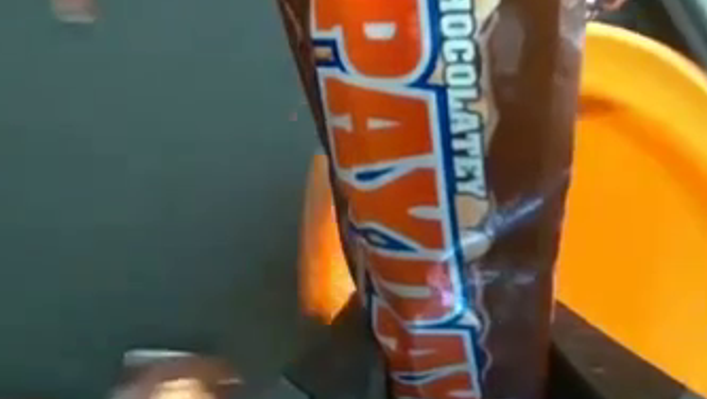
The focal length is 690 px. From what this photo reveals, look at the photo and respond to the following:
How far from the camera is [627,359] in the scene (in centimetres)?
7.8

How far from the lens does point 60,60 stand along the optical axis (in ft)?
0.88

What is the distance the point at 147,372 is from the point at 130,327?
2.2cm

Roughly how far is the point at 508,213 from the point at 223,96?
0.23m

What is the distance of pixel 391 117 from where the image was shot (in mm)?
64

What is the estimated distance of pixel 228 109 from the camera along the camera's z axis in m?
0.28

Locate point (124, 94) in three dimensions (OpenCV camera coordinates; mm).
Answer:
(-87, -40, 272)

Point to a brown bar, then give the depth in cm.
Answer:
(432, 134), 6.4 cm

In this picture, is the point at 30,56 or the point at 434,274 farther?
the point at 30,56

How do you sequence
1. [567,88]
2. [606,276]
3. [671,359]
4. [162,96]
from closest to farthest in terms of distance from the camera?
[567,88]
[671,359]
[606,276]
[162,96]

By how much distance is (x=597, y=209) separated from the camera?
10.32 inches

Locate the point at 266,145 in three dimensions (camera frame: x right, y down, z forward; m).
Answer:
(-0.035, -0.022, 0.284)

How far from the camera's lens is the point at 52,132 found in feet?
0.87

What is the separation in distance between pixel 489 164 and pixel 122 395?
21.9 cm

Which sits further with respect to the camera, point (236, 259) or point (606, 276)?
point (236, 259)

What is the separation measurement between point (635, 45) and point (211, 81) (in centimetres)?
16.2

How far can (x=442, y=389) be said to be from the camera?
8.1 cm

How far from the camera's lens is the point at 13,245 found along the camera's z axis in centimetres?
25.8
